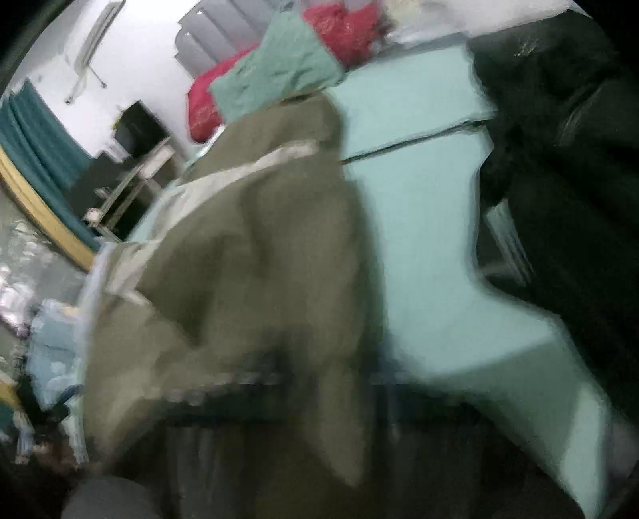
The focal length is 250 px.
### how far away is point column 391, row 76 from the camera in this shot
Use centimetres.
35.5 cm or so.

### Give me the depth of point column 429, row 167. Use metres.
0.166 m from the camera.

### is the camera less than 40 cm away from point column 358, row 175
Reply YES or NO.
YES

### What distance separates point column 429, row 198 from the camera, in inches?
Roughly 5.9 in.

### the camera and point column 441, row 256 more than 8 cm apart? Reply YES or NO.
YES

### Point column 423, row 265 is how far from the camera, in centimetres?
12.7 cm from the camera.

